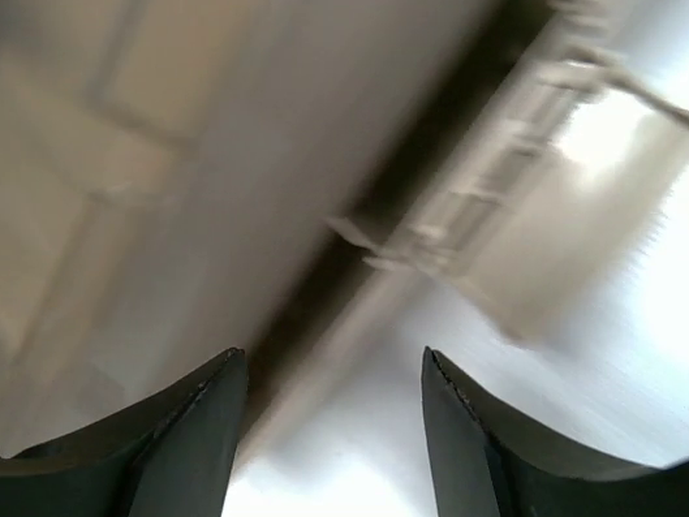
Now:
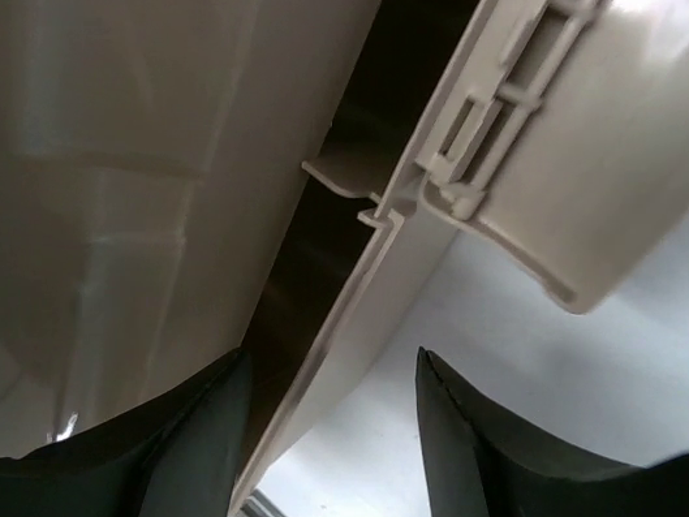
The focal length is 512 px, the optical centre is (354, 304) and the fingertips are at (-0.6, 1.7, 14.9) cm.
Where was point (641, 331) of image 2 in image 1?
[538, 376]
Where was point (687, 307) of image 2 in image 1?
[573, 361]
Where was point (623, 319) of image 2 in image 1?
[529, 366]
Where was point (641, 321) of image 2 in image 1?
[538, 368]
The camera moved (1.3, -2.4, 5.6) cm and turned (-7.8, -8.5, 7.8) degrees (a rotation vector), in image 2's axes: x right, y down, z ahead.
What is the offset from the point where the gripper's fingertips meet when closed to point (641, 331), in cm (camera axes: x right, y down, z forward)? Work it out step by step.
Same point in image 1: (538, 376)
Lens distortion: small
Without the rotation = (538, 376) rotated by (7.8, 8.5, -7.8) degrees = (632, 276)
Shift in y = 276 - 331 = -55 px
Pixels from centre = 276 - 304 = -28 px
Depth = (focal length × move down - pixels from centre × move ahead) / shift = (512 × (-2.4) - (-28) × 5.6) / (-55) = (-1228.8 - (-156.8)) / (-55) = -1072 / (-55) = 19.5 cm
Right of the camera = (x - centre x) × depth / focal length = (641 - 354) × 19.5 / 512 = 10.9 cm
Down from the camera = (y - centre y) × depth / focal length = (331 - 304) × 19.5 / 512 = 1.0 cm
Offset = (right, down, depth) - fingertips = (10.9, 1.0, 19.5) - (-0.6, 1.7, 14.9) = (11.5, -0.7, 4.6) cm
Between the fingers? no
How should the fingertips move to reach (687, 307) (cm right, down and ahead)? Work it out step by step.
Same point in image 1: (573, 361)
Lens distortion: small
Without the rotation = (573, 361) rotated by (7.8, 8.5, -7.8) degrees = (670, 255)
Shift in y = 255 - 307 = -52 px
Pixels from centre = 255 - 304 = -49 px
Depth = (focal length × move down - pixels from centre × move ahead) / shift = (512 × (-2.4) - (-49) × 5.6) / (-52) = (-1228.8 - (-274.4)) / (-52) = -954.4 / (-52) = 18.4 cm
Right of the camera = (x - centre x) × depth / focal length = (687 - 354) × 18.4 / 512 = 12.0 cm
Down from the camera = (y - centre y) × depth / focal length = (307 - 304) × 18.4 / 512 = 0.1 cm
Offset = (right, down, depth) - fingertips = (12.0, 0.1, 18.4) - (-0.6, 1.7, 14.9) = (12.6, -1.6, 3.5) cm
Between the fingers? no
